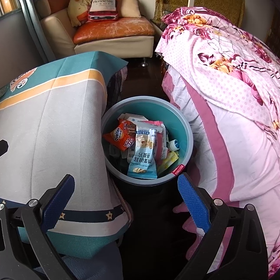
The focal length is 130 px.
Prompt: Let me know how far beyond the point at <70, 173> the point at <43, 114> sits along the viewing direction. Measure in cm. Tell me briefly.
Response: Roughly 5.3 centimeters.

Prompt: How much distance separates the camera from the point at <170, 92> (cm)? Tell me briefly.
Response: Looks like 63.1 centimeters.

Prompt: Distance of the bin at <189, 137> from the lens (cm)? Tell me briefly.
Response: 30.7 centimeters or so.

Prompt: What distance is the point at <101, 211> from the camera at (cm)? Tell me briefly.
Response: Depth: 18.7 centimeters.

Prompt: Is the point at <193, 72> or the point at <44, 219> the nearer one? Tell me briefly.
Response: That would be the point at <44, 219>.

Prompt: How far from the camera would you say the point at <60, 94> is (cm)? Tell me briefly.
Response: 28.7 centimeters.

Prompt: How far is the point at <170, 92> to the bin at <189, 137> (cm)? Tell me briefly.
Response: The distance is about 40.1 centimeters.

